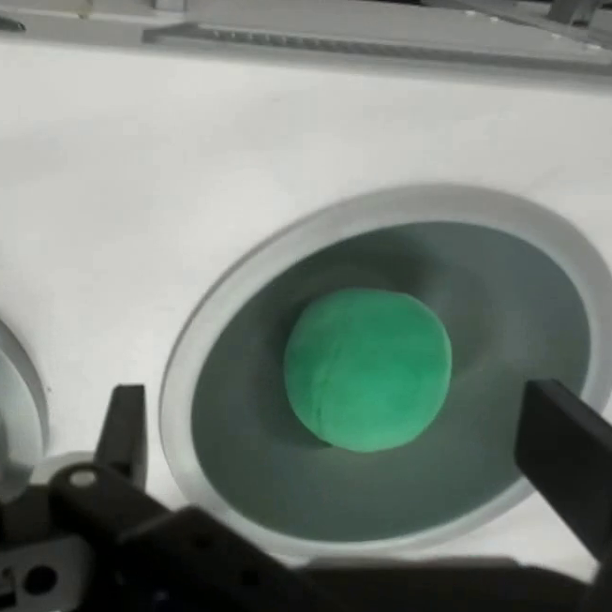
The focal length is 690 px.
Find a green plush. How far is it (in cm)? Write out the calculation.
Position in the image: (368, 343)
Opposite edges: (284, 360), (449, 381)
Size in the image = √((449 - 284)² + (381 - 360)²) = 166 px
Physical size ≈ 6.3 cm
Depth = focal length × physical size / size in the image = 690 × 6.3 / 166 = 26.2 cm
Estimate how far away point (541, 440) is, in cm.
14.7
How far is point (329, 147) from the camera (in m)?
0.195
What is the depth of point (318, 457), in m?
0.279
